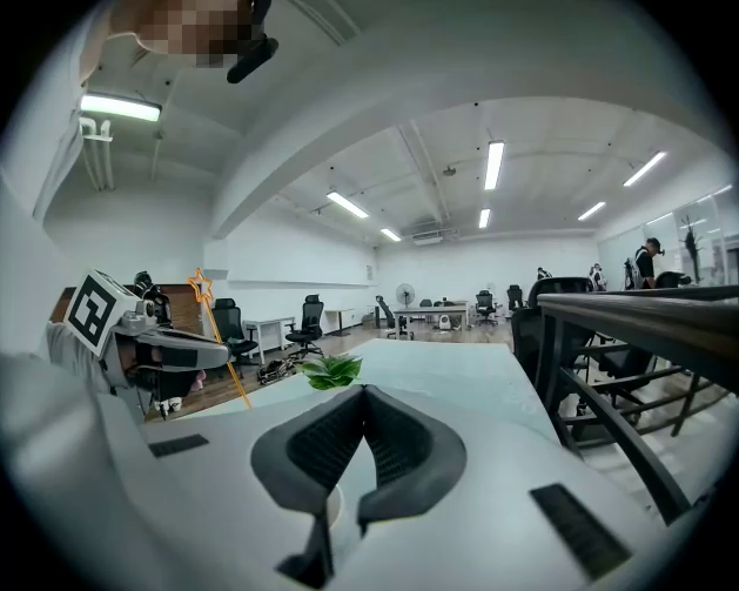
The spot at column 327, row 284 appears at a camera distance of 4.6 m.
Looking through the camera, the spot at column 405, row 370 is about 0.6 m away.
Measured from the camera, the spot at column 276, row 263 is 3.3 m away.
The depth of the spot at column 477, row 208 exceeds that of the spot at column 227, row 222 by 2.9 m.
